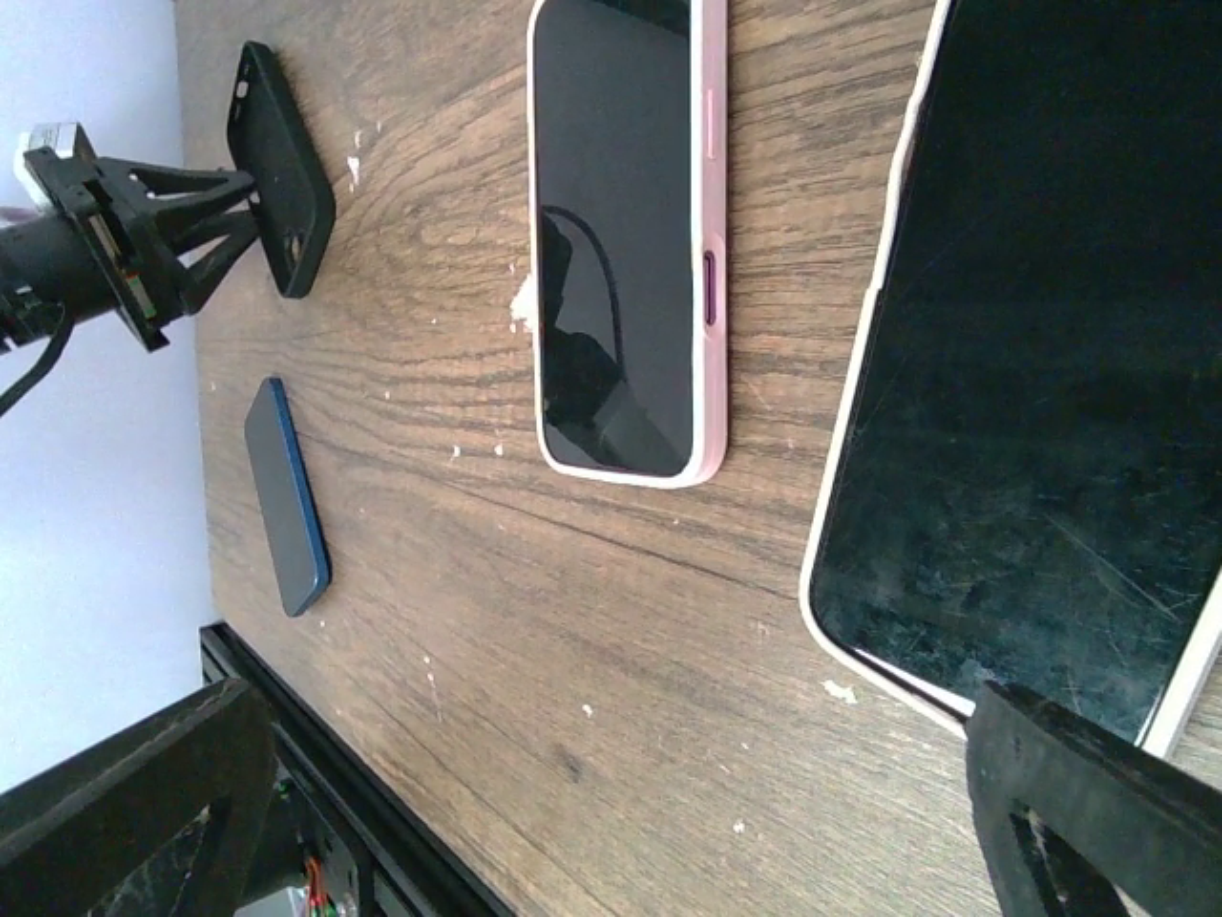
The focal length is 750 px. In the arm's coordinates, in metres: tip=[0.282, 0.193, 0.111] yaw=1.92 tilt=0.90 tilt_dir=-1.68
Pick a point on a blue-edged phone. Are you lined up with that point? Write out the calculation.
Blue-edged phone: at (291, 516)
Spot straight below the gripper: (938, 603)
Gap right in the picture ≈ -0.408 m
Gap up in the picture ≈ -0.031 m (measured parallel to the ground, though from here the point appears above the landing spot)
Picture right, in the arm's axes = (cos(yaw), sin(yaw)) = (cos(1.92), sin(1.92)) = (-0.342, 0.940)
Picture up, in the arm's axes = (-sin(yaw), cos(yaw)) = (-0.940, -0.342)
Move = gap right · picture right + gap up · picture up = -0.408 · (-0.342, 0.940) + (-0.031) · (-0.940, -0.342) = (0.169, -0.373) m
Goal = tip + move = (0.282, 0.193) + (0.169, -0.373) = (0.451, -0.180) m
Distance to move = √(0.169² + (-0.373)²) = 0.409 m
Lined up (within 0.02 m)? 0.409 ≥ 0.02, so no
